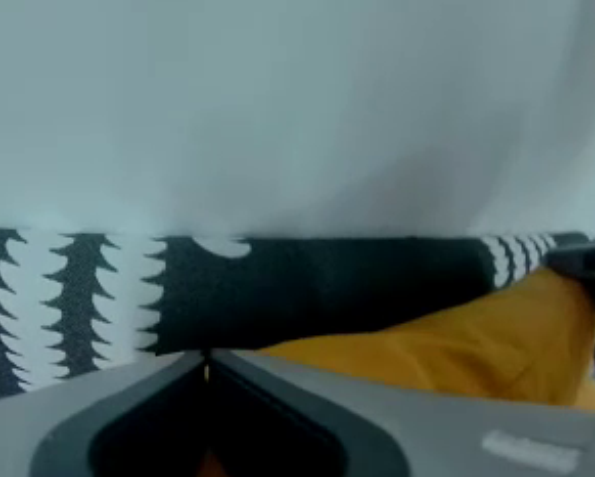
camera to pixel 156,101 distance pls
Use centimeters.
15 cm
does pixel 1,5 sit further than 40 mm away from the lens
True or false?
true
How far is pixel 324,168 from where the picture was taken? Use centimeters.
24 cm
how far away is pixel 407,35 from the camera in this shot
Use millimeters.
185 mm
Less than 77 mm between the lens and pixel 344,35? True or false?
false
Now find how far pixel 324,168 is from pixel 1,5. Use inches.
9 in
